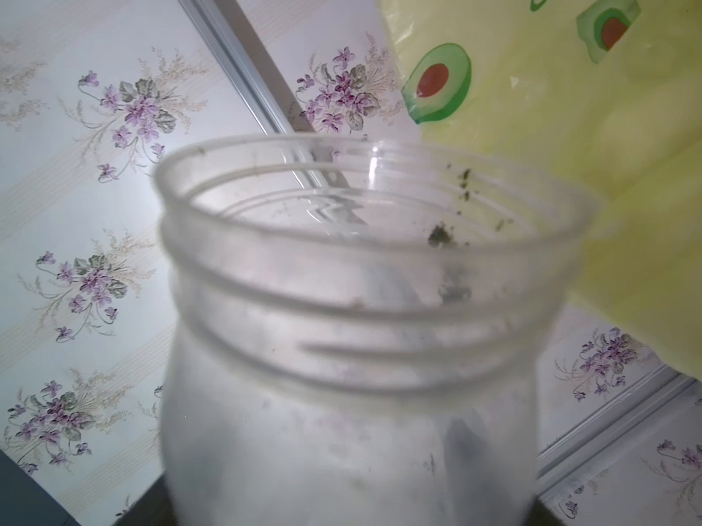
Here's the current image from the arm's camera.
Is it the case that the spot at (x=46, y=142) lies farther from the camera than the spot at (x=409, y=28)? Yes
Where along the depth axis is the spot at (x=114, y=129), counting from the camera? 34.6 centimetres
From this vantage point, how far off is the spot at (x=24, y=65)? 31.7 centimetres
depth from camera for the spot at (x=625, y=266) 14.7 centimetres
